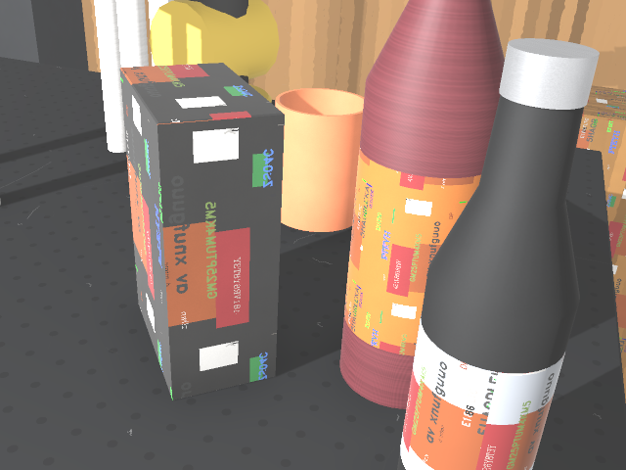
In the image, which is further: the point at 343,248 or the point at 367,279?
the point at 343,248

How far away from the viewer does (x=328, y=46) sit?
317.9 cm

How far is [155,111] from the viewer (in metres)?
0.335

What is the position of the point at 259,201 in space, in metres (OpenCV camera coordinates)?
(-0.029, -0.018, 0.361)

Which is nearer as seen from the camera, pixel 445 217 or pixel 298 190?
pixel 445 217

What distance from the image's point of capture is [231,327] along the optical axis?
1.284ft

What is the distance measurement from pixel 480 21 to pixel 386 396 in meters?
0.217

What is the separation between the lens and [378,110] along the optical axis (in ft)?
1.104

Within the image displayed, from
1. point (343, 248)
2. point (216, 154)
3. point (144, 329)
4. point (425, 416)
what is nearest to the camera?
point (425, 416)

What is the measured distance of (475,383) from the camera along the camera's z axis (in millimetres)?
262

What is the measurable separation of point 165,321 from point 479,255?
0.655ft

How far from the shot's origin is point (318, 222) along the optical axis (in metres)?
0.597

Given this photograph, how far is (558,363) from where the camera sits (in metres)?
0.265

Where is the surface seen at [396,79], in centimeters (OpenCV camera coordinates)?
(4.1, -7.5, 32.6)

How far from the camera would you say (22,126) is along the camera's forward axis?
0.800m

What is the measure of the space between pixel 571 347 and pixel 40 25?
1704 millimetres

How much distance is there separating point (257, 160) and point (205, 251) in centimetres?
5.7
